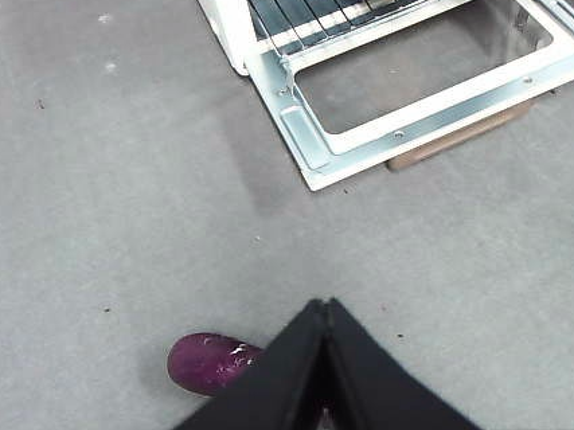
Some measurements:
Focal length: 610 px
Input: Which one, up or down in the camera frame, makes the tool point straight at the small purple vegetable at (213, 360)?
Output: Direction: down.
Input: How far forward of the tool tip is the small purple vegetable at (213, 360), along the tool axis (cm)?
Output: Looks like 25.0 centimetres.
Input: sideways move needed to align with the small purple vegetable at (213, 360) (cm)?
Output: Best guess: 7.7 centimetres left.
